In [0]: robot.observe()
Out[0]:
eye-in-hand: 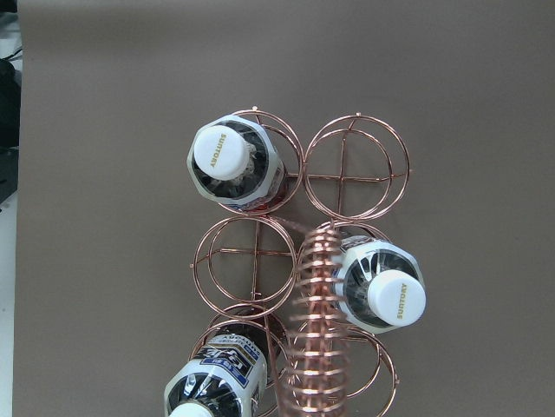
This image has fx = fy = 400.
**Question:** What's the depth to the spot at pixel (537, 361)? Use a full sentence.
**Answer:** From where the picture was taken, the spot at pixel (537, 361) is about 44.1 cm away.

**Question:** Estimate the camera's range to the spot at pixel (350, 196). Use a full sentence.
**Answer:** The range from the camera to the spot at pixel (350, 196) is 44.9 cm.

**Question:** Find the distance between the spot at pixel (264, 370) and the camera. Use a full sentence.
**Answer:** From the lens, the spot at pixel (264, 370) is about 37.0 cm away.

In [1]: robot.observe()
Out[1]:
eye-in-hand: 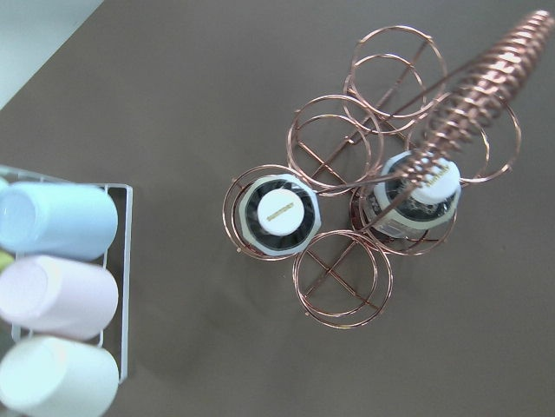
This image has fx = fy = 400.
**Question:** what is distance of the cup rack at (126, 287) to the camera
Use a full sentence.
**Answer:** The camera is separated from the cup rack at (126, 287) by 47.9 cm.

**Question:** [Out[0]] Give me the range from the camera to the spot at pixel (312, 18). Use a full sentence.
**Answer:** The distance between the lens and the spot at pixel (312, 18) is 44.7 cm.

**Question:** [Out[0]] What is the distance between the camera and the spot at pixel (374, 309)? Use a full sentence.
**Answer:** The spot at pixel (374, 309) lies at roughly 25.6 cm from the camera.

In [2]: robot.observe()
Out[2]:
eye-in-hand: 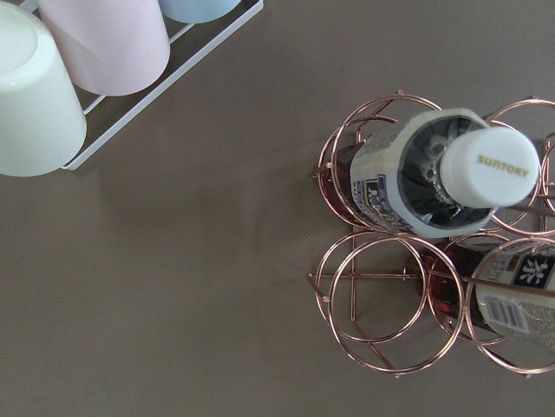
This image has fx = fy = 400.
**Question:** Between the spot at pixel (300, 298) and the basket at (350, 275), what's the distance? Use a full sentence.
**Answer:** In the real scene, the spot at pixel (300, 298) and the basket at (350, 275) are separated by 5.0 cm, point to point.

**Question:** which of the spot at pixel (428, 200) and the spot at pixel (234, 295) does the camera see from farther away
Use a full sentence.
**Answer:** Looking at the spot at pixel (428, 200) and the spot at pixel (234, 295), the one further back is the spot at pixel (234, 295).

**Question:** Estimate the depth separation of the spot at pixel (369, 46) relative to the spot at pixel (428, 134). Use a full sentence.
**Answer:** Behind the spot at pixel (428, 134), at a greater camera distance, sits the spot at pixel (369, 46), by 17.6 cm.

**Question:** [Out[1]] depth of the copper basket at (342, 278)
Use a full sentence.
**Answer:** In camera coordinates, the copper basket at (342, 278) has a depth of 46.5 cm.

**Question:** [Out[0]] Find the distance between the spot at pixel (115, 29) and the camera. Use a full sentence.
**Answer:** The spot at pixel (115, 29) sits 45.9 cm from the camera.

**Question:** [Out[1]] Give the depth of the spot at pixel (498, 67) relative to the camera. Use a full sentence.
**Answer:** Seen from the camera, the spot at pixel (498, 67) lies at a depth of 24.1 cm.

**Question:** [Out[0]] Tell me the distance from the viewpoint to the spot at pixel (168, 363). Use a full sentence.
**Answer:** From where the picture was taken, the spot at pixel (168, 363) is about 46.4 cm away.

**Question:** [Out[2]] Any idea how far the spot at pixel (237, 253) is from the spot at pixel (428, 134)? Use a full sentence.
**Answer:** The segment joining the spot at pixel (237, 253) and the spot at pixel (428, 134) has a length of 21.7 cm.

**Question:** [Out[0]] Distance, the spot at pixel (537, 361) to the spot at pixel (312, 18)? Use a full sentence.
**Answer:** The segment joining the spot at pixel (537, 361) and the spot at pixel (312, 18) has a length of 45.2 cm.

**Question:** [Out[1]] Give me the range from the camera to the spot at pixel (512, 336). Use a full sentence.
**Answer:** The spot at pixel (512, 336) sits 44.8 cm from the camera.

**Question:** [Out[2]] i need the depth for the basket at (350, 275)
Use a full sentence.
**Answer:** The estimated depth of the basket at (350, 275) from the camera is 36.5 cm.

